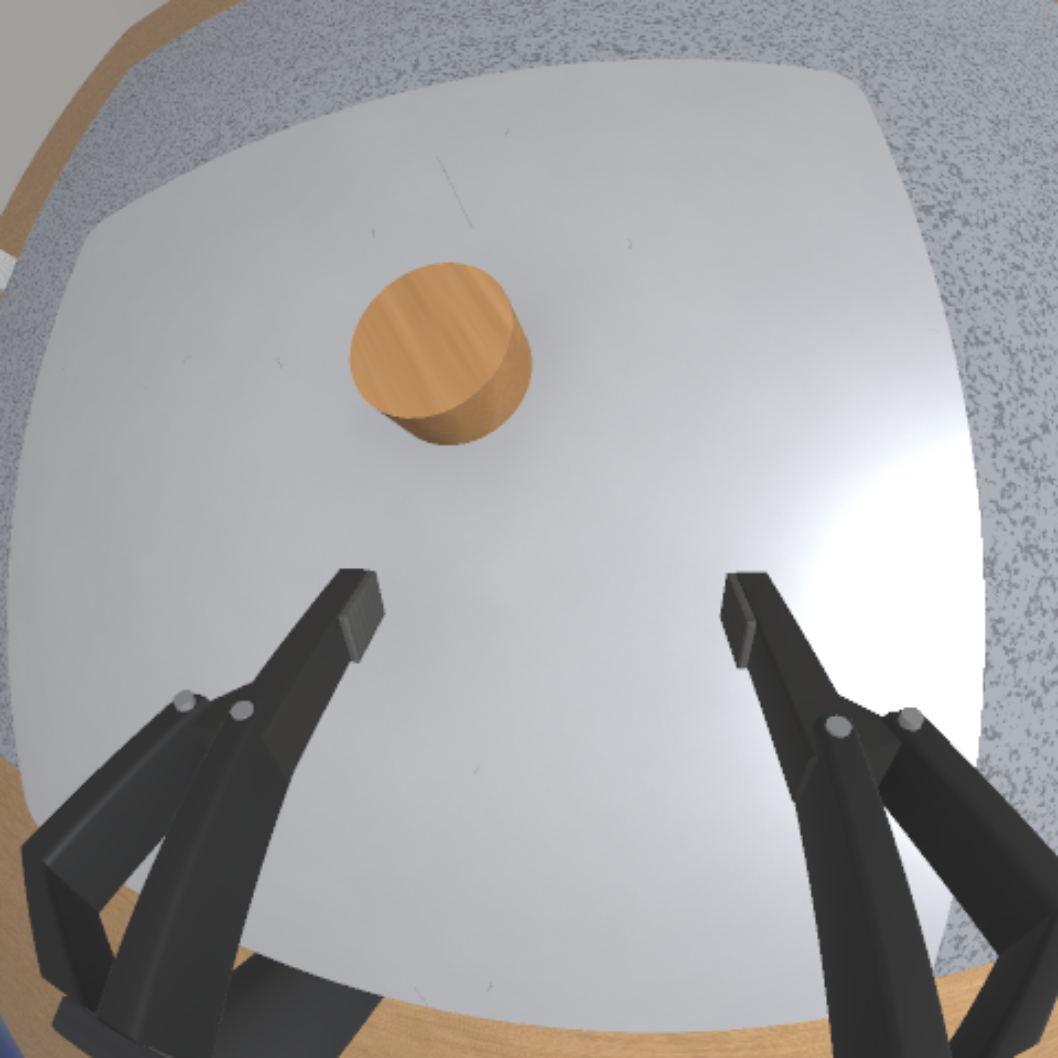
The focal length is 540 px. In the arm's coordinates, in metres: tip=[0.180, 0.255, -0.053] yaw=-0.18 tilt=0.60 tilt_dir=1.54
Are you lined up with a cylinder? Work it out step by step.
Cylinder: pixel (441, 353)
Going straight down, the gripper lands at: (555, 596)
Offset right in the image ~ -0.026 m
Offset up in the image ~ 0.060 m
Image right, in the arm's axes = (cos(yaw), sin(yaw)) = (cos(-0.18), sin(-0.18)) = (0.984, -0.179)
Image up, in the arm's axes = (-sin(yaw), cos(yaw)) = (0.179, 0.984)
Move = offset right * image right + offset up * image up = -0.026 * (0.984, -0.179) + 0.060 * (0.179, 0.984) = (-0.015, 0.064) m
Target = tip + move = (0.180, 0.255) + (-0.015, 0.064) = (0.165, 0.319) m
Length of the move = sqrt((-0.015)**2 + 0.064**2) = 0.066 m
Lined up (within 0.02 m)? 0.066 >= 0.02, so no
